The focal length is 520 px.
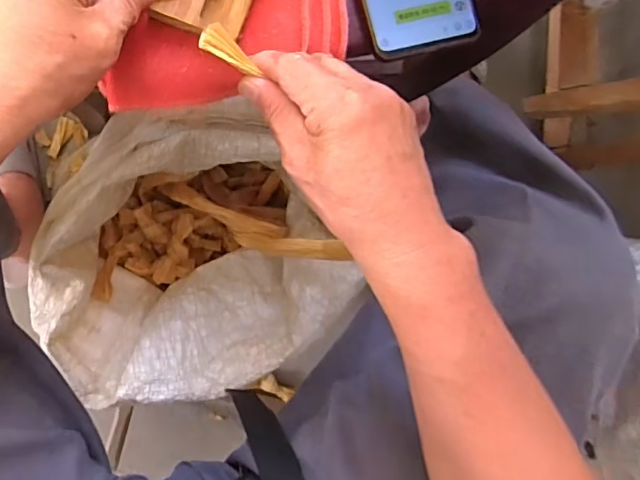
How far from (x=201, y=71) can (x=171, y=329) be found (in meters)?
0.308

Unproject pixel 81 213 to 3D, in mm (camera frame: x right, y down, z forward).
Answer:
(-219, -23, 449)

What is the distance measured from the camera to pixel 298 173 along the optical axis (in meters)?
0.289

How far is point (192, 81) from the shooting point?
32.6cm

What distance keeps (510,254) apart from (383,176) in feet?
0.534

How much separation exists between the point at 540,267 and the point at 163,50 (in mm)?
290

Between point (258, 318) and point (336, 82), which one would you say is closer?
point (336, 82)

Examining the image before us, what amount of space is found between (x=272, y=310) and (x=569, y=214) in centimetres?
31.8

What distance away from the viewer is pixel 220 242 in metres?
0.663

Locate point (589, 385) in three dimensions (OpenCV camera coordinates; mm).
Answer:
(166, 89, 388)

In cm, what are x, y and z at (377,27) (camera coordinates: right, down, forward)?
(3.7, -14.3, 34.8)

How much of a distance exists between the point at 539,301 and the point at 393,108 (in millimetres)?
182

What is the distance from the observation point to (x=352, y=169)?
0.271 m

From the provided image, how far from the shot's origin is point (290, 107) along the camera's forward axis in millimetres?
294

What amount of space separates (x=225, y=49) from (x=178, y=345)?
1.131 ft

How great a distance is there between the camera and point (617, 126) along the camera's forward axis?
0.913 meters

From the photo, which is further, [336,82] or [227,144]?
[227,144]

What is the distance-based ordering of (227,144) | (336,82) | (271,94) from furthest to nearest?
(227,144) > (271,94) > (336,82)

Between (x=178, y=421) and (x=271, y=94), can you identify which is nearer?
(x=271, y=94)

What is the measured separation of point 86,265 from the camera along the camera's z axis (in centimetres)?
51.2

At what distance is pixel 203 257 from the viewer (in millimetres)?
670

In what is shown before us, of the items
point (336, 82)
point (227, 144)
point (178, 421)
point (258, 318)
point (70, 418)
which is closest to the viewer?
point (336, 82)

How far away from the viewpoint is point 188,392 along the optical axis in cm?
52.4
